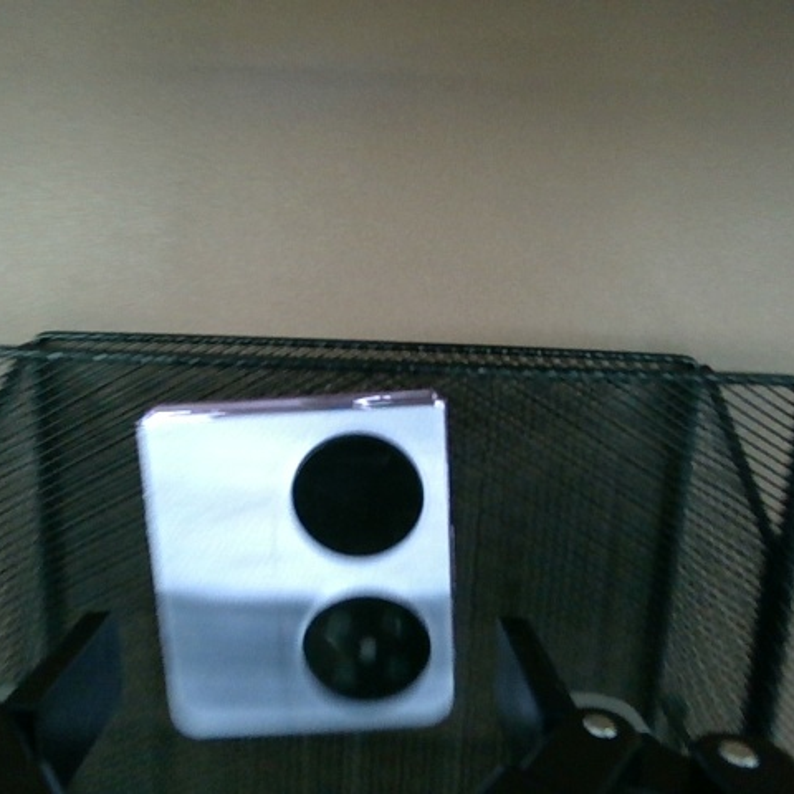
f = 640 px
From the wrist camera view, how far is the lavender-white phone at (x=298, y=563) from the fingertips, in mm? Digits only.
21

